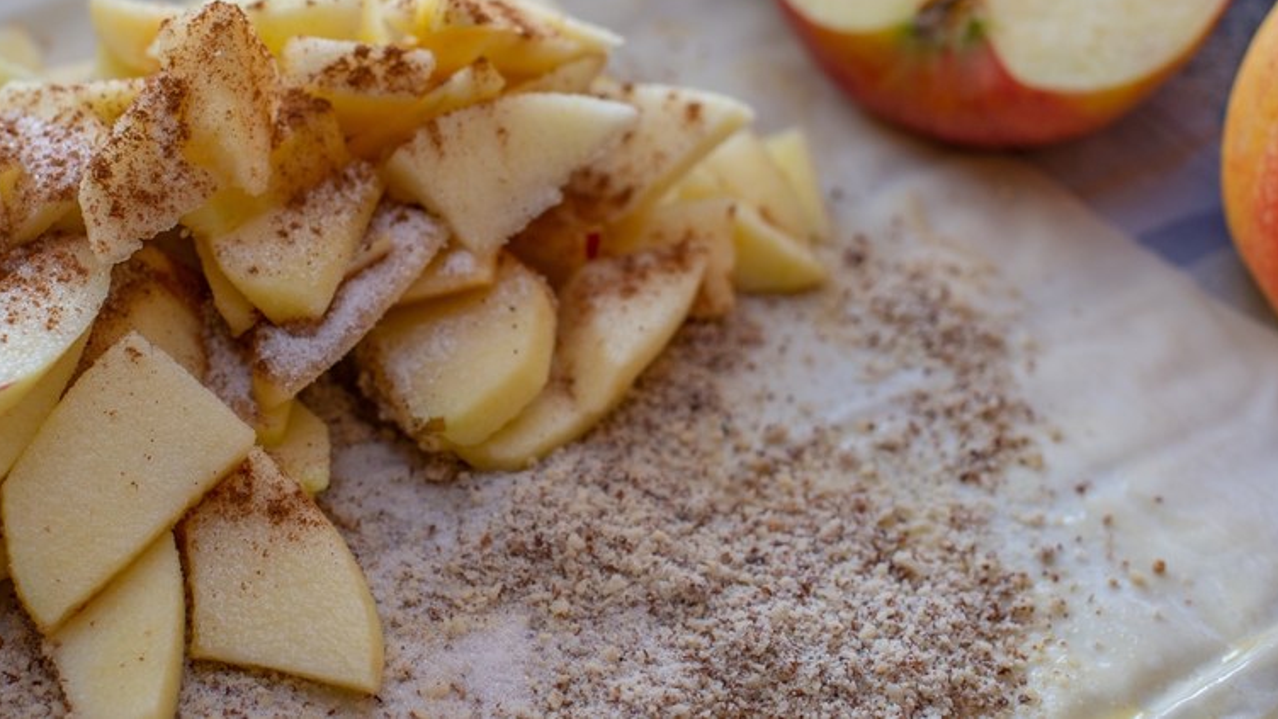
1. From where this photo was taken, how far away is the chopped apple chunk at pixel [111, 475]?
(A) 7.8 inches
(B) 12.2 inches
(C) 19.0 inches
B
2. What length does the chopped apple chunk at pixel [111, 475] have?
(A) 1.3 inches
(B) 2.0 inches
A
